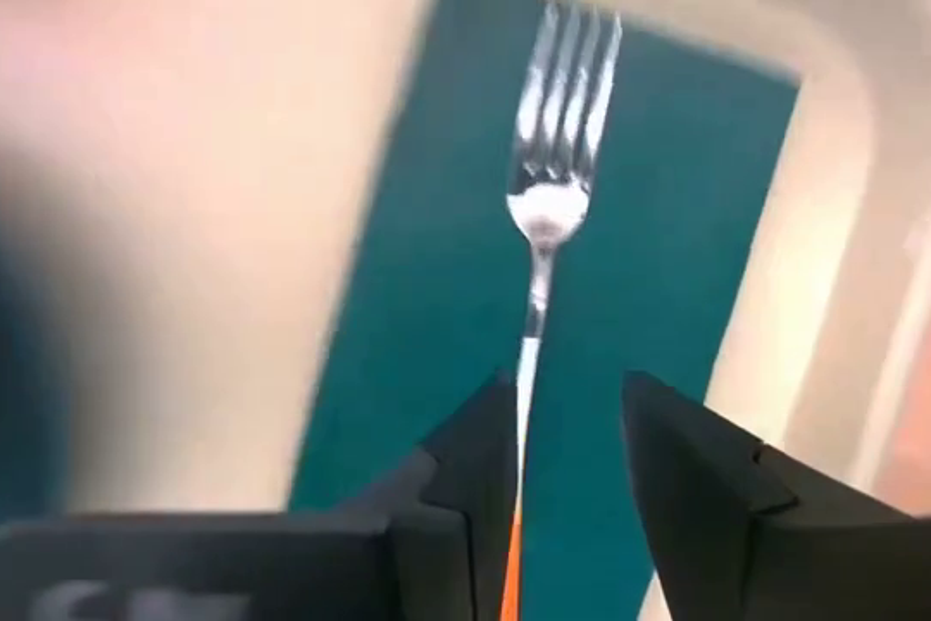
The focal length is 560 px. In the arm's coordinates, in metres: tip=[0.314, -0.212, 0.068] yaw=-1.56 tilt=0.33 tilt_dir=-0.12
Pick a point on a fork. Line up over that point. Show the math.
Fork: at (564, 97)
Spot straight below the gripper: (537, 369)
Gap right in the image ≈ 0.007 m
Gap up in the image ≈ 0.075 m
Image right, in the arm's axes = (cos(yaw), sin(yaw)) = (cos(-1.56), sin(-1.56)) = (0.011, -1.000)
Image up, in the arm's axes = (-sin(yaw), cos(yaw)) = (1.000, 0.011)
Move = gap right × image right + gap up × image up = 0.007 × (0.011, -1.000) + 0.075 × (1.000, 0.011) = (0.075, -0.006) m
New position = tip + move = (0.314, -0.212) + (0.075, -0.006) = (0.389, -0.218) m
Length of the move = √(0.075² + (-0.006)²) = 0.075 m
Lined up to begin with (within 0.02 m)? 0.075 ≥ 0.02, so no
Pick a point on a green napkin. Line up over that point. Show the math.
Green napkin: at (652, 259)
Spot straight below the gripper: (537, 369)
Gap right in the image ≈ 0.032 m
Gap up in the image ≈ 0.032 m
Image right, in the arm's axes = (cos(yaw), sin(yaw)) = (cos(-1.56), sin(-1.56)) = (0.011, -1.000)
Image up, in the arm's axes = (-sin(yaw), cos(yaw)) = (1.000, 0.011)
Move = gap right × image right + gap up × image up = 0.032 × (0.011, -1.000) + 0.032 × (1.000, 0.011) = (0.032, -0.032) m
New position = tip + move = (0.314, -0.212) + (0.032, -0.032) = (0.346, -0.244) m
Length of the move = √(0.032² + (-0.032)²) = 0.045 m
Lined up to begin with (within 0.02 m)? 0.045 ≥ 0.02, so no
